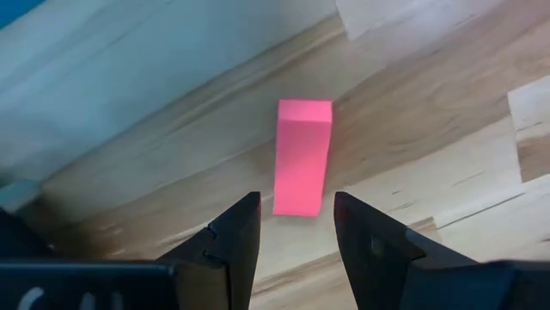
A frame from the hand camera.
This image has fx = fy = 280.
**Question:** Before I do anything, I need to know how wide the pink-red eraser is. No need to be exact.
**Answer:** 2 cm

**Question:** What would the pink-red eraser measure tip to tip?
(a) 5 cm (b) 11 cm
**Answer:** a

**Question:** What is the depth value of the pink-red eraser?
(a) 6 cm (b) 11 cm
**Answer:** b

